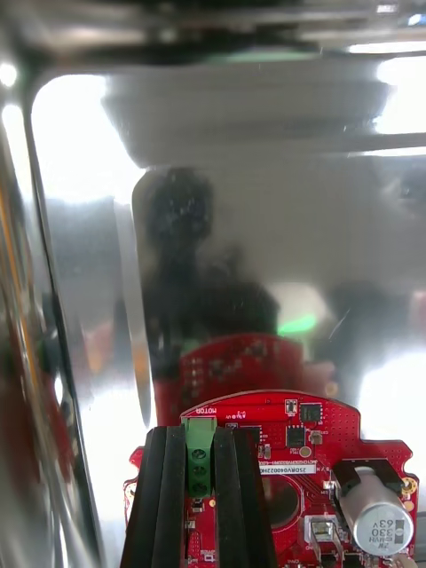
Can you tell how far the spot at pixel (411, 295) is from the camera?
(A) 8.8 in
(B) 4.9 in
B
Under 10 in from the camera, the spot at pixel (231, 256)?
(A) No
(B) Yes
B
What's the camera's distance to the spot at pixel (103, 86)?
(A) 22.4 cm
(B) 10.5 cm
B
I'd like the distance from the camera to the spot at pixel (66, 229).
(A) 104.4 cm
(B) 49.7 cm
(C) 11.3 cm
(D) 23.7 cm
C
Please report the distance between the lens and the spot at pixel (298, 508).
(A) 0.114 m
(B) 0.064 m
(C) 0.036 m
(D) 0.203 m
A
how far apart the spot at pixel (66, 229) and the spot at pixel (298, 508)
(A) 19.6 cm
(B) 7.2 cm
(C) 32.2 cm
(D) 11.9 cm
D
